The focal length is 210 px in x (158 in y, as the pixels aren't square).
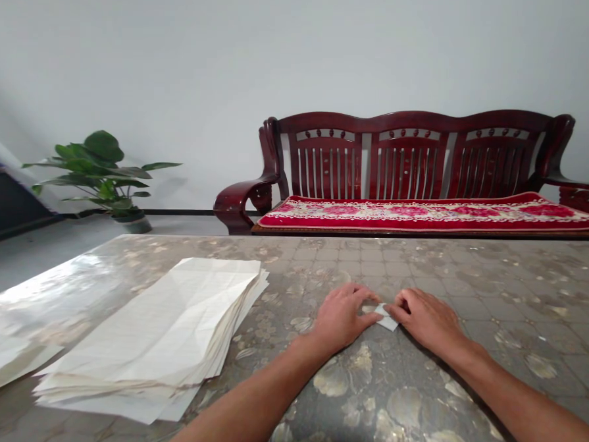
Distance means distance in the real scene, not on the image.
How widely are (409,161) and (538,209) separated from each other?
31.13 inches

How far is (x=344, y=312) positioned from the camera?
30.8 cm

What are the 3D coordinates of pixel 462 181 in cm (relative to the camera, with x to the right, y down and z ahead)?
(102.9, -32.5, 106.9)

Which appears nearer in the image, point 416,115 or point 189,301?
point 189,301

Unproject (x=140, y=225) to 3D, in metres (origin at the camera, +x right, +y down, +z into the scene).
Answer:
(-1.091, 0.045, 1.880)

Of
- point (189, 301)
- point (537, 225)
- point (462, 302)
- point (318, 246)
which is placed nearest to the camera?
point (462, 302)

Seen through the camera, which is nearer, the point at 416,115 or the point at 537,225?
the point at 537,225

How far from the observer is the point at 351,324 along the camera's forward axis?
0.983 ft

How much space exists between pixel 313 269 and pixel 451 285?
0.998 feet

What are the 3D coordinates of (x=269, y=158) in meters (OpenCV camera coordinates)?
(-0.144, -0.511, 1.349)

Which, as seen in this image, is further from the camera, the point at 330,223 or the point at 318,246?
the point at 330,223

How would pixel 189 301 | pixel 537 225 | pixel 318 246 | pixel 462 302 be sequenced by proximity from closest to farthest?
pixel 462 302, pixel 189 301, pixel 318 246, pixel 537 225

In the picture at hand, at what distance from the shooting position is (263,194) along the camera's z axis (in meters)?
1.222

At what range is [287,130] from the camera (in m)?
1.281

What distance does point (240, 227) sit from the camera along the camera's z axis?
3.410ft

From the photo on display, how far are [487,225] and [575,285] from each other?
1.683 feet

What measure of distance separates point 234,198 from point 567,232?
4.705ft

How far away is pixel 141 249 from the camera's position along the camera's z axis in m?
0.727

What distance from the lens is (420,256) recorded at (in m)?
0.468

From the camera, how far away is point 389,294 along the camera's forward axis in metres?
0.376

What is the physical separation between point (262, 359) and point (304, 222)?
2.264 feet

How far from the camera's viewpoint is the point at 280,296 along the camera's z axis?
43.5 cm

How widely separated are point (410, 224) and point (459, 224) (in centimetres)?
21.8
